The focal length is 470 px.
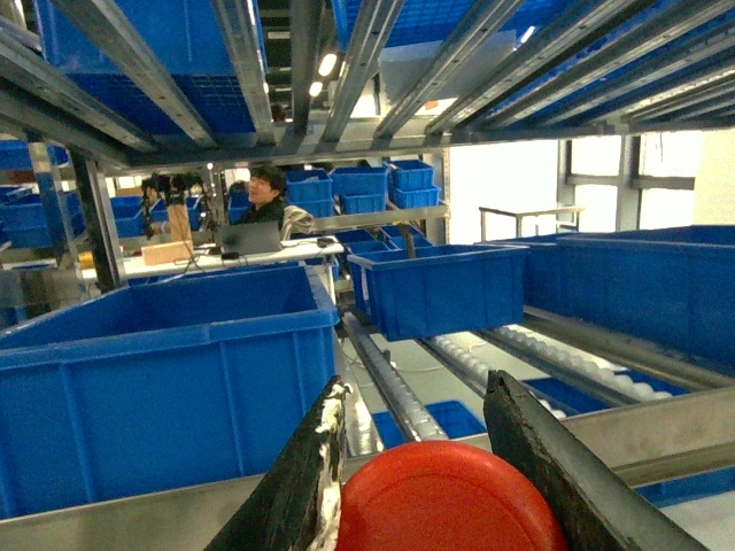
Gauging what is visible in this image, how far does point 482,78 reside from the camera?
93.2 centimetres

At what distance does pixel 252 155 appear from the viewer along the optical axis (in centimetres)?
121.6

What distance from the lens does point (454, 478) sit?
2.68 inches

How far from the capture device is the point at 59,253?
93.9 cm

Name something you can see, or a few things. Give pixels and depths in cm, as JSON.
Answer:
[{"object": "smaller blue bin", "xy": [442, 287], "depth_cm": 99.5}, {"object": "steel shelf rail", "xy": [115, 530], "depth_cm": 42.2}, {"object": "red button", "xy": [442, 499], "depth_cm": 6.7}, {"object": "large blue bin", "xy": [161, 390], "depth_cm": 40.6}]

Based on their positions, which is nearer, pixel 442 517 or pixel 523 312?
pixel 442 517

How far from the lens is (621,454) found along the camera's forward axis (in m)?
0.531

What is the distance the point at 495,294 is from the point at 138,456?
78.3cm

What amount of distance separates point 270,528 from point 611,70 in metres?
1.008

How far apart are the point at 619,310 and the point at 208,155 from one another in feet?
3.346

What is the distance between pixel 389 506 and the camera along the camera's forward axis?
6.9 cm

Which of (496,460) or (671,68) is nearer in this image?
(496,460)

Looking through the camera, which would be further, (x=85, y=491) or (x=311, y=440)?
(x=85, y=491)

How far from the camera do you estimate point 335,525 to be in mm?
70

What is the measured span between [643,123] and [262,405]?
4.783 feet

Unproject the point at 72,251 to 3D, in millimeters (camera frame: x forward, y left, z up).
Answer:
(976, 654, 73)

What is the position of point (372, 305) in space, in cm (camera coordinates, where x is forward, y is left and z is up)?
(104.4, 2.0, -4.4)

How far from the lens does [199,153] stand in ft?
3.888
